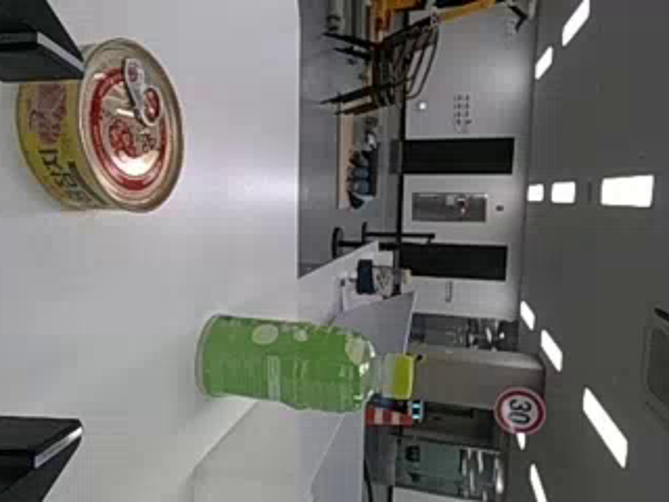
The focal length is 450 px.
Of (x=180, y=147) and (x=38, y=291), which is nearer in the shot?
(x=38, y=291)

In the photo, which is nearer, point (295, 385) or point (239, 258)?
point (295, 385)

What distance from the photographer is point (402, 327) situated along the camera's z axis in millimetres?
1038

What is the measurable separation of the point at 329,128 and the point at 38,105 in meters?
4.21

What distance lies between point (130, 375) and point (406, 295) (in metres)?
1.00

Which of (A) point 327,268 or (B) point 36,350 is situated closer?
(B) point 36,350

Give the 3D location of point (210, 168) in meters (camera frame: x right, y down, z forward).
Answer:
(-0.095, -0.063, 0.341)

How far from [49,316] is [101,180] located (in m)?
0.07

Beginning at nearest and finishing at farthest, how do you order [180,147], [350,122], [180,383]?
[180,147]
[180,383]
[350,122]

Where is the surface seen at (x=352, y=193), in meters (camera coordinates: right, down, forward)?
(0.184, -0.624, 4.935)

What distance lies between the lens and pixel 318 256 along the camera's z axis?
13.513 ft

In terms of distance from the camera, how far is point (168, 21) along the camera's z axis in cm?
27.9

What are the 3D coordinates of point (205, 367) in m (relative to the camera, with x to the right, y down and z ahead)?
(-0.094, 0.085, 0.325)

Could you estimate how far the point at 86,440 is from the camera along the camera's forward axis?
222 millimetres

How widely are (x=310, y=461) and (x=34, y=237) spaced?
25.6cm

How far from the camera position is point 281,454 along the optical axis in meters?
0.35

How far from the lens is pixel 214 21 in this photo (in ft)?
1.11

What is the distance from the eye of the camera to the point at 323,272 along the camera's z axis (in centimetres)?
114.8

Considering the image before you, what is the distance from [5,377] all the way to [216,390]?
0.17 m

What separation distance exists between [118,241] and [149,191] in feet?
0.14

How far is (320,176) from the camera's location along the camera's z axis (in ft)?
13.20

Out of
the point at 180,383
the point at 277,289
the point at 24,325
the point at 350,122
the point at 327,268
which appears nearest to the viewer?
the point at 24,325

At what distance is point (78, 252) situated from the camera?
0.21m
